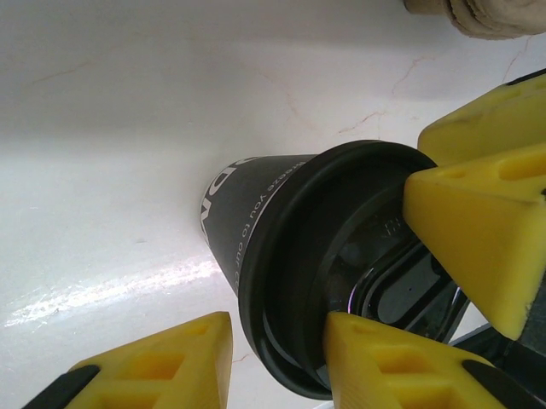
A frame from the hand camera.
1. Would you say the takeout coffee near (257, 204) sits under 170 mm away from the camera?
Yes
2. Would you say the surface at (533, 309) sits under 37 mm away from the camera?
No
3. Would you say the surface at (114, 120) sits under 400 mm away from the camera?
Yes
4. Would you say the surface at (438, 33) sits under 100 mm away from the camera?
No
5. Would you say the surface at (101, 148) sits under 280 mm away from the camera?
Yes
6. Would you say the surface at (304, 45) sits under 130 mm away from the camera?
No
